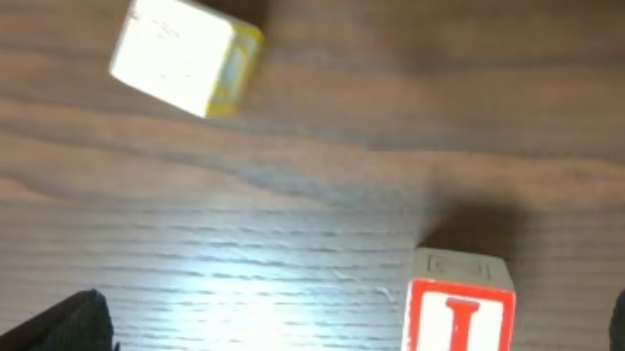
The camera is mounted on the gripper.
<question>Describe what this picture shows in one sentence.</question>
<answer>Two small blocks, one with a yellow-edged side and one with a red-bordered face, rest on a brown wood-grain surface, with dark gripper tips at the lower edges of the view.</answer>
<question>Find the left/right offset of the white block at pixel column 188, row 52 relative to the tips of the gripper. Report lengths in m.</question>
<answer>Approximately 0.048 m left.</answer>
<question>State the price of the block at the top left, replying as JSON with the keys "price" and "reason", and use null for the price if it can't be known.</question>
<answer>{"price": null, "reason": "The photo does not show what the block costs."}</answer>
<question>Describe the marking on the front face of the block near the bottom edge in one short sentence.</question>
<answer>It has a red mark like a capital letter I on white, inside a red border.</answer>
